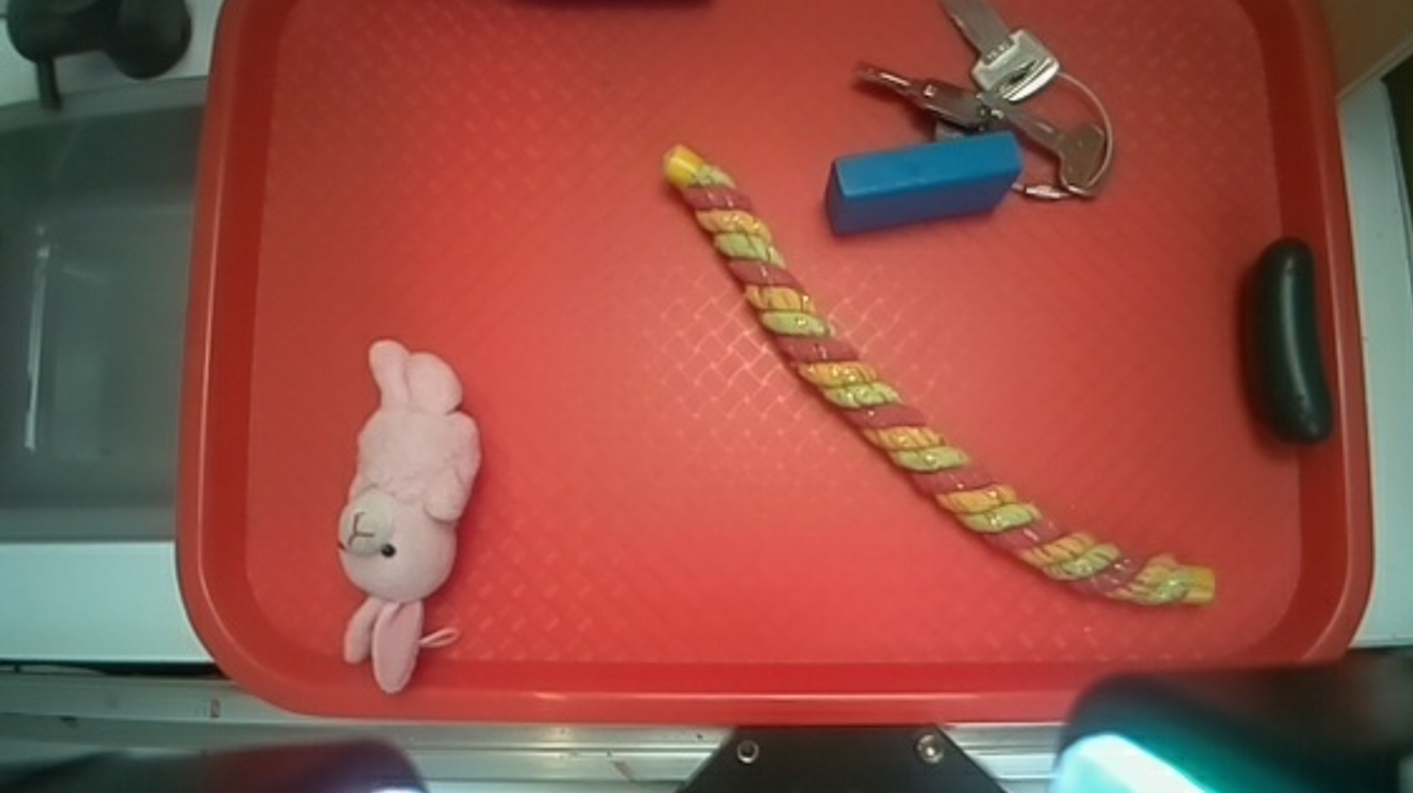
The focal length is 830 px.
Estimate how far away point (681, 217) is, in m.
0.30
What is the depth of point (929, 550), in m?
0.30
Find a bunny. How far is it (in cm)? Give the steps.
Location: (415, 442)
Edges: (382, 688), (428, 355)
Apparent span = sqrt((428 - 382)**2 + (688 - 355)**2) = 336 px
True span ~ 10.7 cm
Depth = focal length * true span / apparent span = 830 * 10.7 / 336 = 26.4 cm
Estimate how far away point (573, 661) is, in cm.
28.9
